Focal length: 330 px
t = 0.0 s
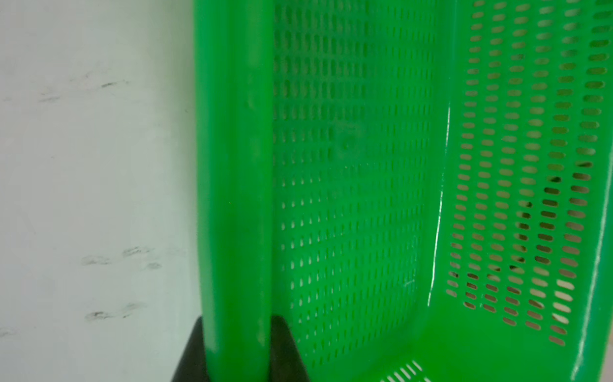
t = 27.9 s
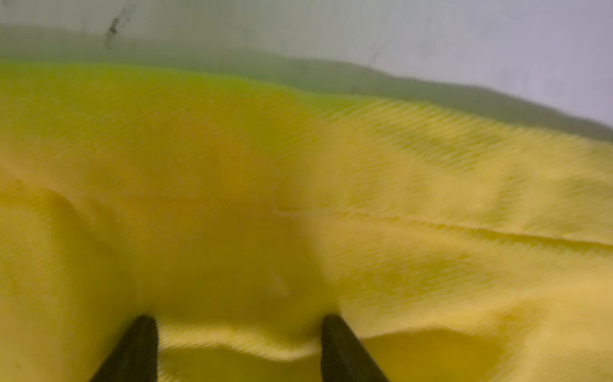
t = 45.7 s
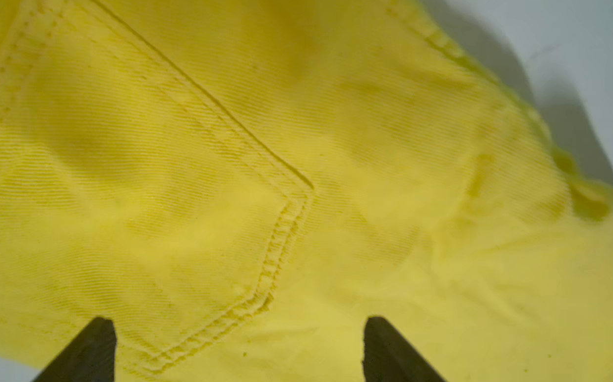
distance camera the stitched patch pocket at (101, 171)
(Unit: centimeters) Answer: 10.4cm, roughly.
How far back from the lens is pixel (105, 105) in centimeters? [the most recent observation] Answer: It's about 9.4cm away.
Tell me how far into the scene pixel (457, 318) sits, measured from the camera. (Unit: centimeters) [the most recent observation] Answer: It's 22.4cm away.
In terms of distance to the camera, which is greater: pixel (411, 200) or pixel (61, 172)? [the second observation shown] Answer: Pixel (411, 200) is the farther one.
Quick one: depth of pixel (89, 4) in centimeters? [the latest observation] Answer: I'd estimate 7.7cm.
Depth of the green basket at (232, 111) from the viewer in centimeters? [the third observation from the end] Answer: Estimated at 6.2cm.
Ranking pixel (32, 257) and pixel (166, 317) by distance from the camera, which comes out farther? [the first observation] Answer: It would be pixel (166, 317).
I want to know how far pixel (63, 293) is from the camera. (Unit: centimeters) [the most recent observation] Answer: 12.5cm, roughly.
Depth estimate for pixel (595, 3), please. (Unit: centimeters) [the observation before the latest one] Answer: Estimated at 9.3cm.
